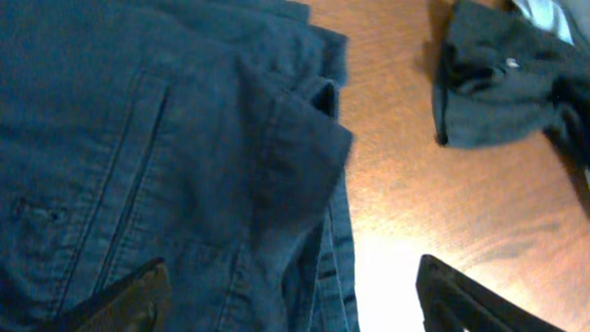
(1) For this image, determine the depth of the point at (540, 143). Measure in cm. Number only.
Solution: 26.1
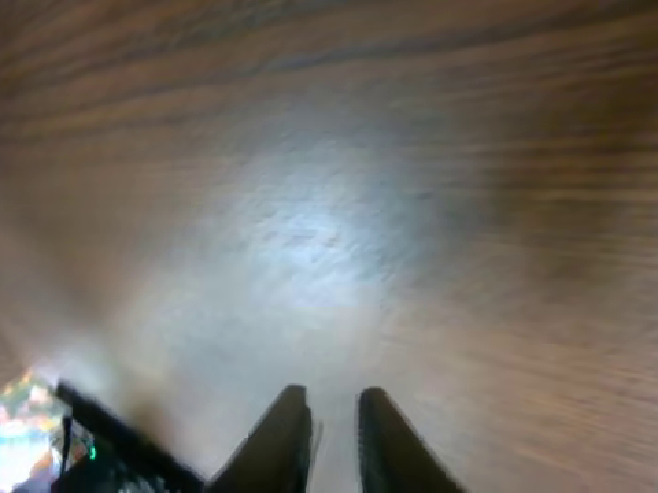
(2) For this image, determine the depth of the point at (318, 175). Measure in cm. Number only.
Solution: 10.8
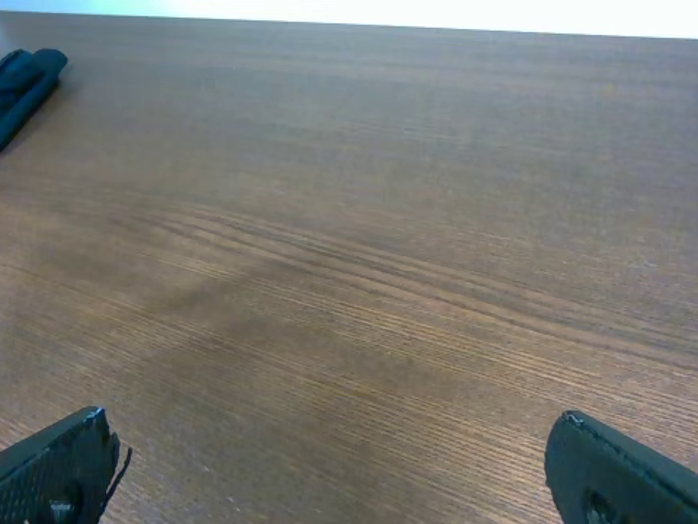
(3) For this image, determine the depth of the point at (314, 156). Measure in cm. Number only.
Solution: 41.0
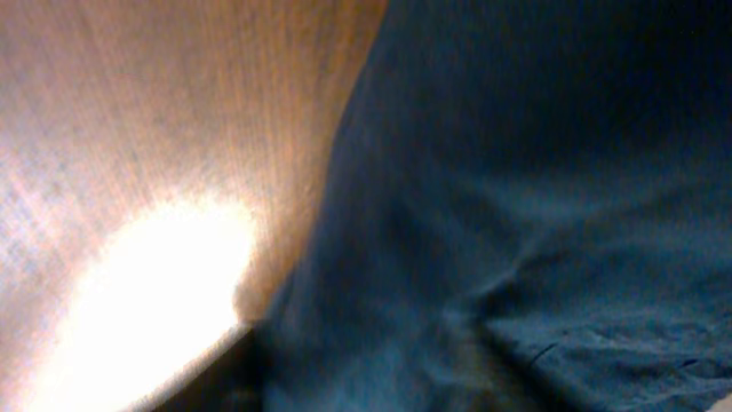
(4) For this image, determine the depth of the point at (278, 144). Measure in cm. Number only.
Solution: 7.6
